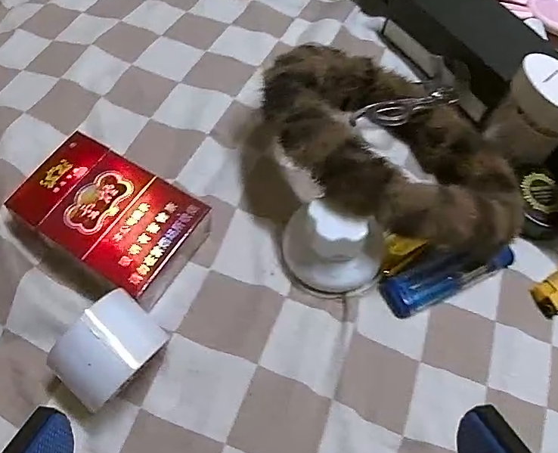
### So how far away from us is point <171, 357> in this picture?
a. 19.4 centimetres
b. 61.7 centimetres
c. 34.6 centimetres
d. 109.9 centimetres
a

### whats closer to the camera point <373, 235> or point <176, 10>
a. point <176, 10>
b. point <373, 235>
b

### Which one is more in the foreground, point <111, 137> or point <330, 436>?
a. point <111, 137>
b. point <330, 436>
b

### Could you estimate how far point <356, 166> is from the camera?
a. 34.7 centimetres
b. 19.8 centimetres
b

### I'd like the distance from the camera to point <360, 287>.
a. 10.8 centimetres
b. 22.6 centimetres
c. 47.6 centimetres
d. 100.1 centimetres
b

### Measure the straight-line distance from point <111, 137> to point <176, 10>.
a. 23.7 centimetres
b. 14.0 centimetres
b

